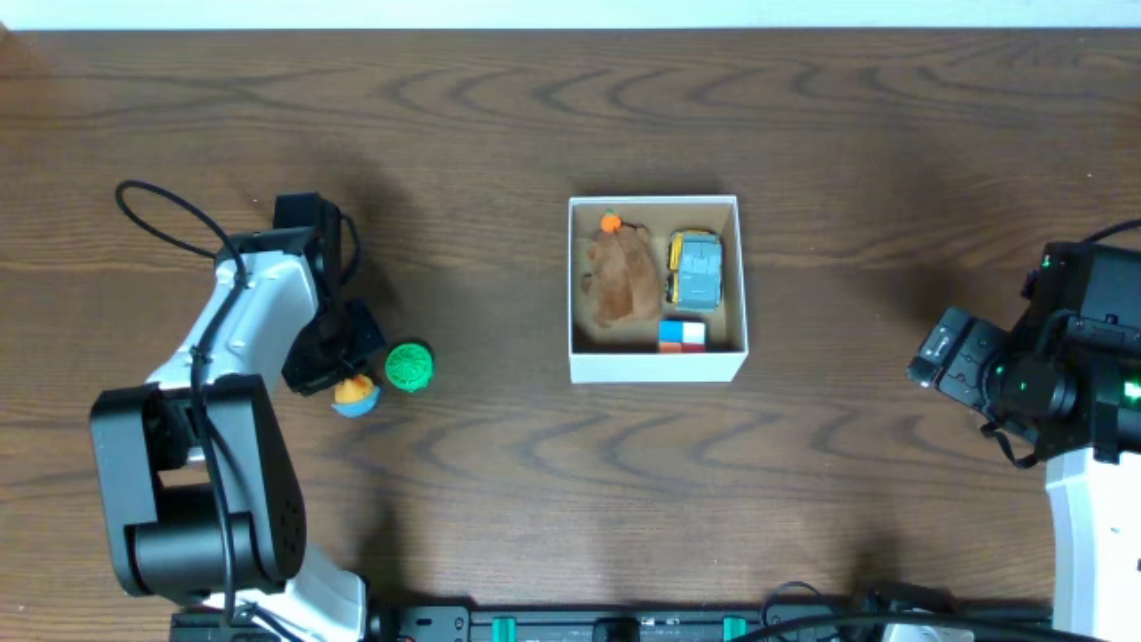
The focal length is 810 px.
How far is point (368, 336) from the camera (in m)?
0.812
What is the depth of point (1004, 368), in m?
0.585
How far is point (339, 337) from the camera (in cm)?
75.9
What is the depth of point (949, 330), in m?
0.658
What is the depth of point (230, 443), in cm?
45.0
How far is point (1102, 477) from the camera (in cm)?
43.6
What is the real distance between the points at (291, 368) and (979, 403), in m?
0.612
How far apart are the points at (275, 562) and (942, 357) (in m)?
0.519
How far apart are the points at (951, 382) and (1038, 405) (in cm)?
16.7
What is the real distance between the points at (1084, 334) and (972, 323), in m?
0.133
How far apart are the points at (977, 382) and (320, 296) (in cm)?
52.4
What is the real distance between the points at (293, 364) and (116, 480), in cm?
35.1
